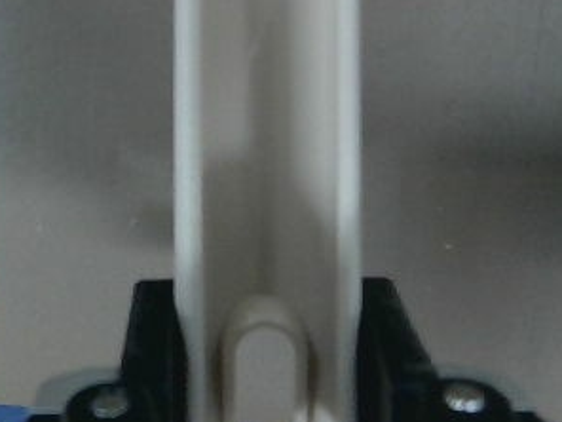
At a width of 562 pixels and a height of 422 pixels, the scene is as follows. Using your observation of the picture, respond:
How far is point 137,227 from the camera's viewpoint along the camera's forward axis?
0.254m

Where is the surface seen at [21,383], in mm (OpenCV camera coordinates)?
(-77, 51, 266)

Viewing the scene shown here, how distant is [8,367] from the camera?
26.5 cm

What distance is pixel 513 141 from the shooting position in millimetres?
250

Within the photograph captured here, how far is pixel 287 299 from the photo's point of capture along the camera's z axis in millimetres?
150

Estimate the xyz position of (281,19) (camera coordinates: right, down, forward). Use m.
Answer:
(0.000, -0.032, 0.148)

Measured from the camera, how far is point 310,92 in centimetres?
14.5

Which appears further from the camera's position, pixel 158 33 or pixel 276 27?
pixel 158 33

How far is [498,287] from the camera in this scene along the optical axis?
10.25 inches

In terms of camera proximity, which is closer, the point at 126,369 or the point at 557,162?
the point at 126,369

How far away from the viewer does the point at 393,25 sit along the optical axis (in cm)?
24.1

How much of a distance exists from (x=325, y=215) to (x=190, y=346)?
2.9 centimetres

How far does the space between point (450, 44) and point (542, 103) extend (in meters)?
0.030

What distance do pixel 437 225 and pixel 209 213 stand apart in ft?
0.411

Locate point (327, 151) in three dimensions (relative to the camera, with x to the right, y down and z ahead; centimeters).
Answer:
(0.7, -1.0, 14.2)

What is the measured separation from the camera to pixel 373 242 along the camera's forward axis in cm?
25.7

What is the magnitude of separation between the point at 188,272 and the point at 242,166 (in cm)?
2.1

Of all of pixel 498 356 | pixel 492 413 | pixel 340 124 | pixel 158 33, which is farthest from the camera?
pixel 498 356

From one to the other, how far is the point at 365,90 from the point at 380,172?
0.023m

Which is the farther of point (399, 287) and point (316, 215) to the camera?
point (399, 287)

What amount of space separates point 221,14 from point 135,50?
0.339 feet

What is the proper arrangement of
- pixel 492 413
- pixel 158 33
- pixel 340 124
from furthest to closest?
pixel 158 33 > pixel 340 124 > pixel 492 413

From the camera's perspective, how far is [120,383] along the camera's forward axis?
11.9 cm
